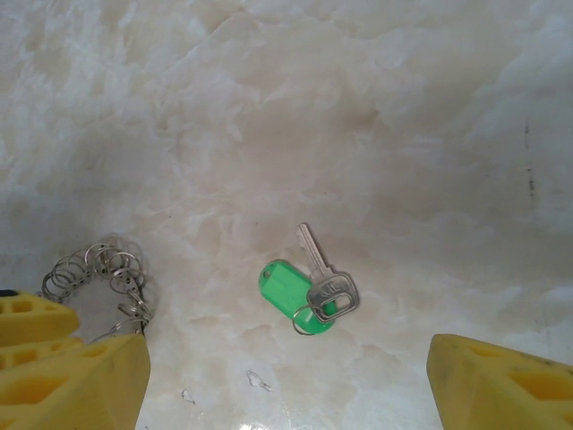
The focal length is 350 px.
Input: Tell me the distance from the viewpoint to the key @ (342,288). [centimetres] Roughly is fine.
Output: roughly 18 centimetres
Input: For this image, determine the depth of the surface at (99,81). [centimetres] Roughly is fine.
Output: roughly 31 centimetres
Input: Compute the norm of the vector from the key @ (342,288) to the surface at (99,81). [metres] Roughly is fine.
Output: roughly 0.28 metres
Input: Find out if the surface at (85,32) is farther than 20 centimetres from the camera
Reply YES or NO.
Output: YES
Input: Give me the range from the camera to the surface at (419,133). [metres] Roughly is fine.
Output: roughly 0.17 metres
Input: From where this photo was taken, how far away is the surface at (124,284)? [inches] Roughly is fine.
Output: roughly 10 inches
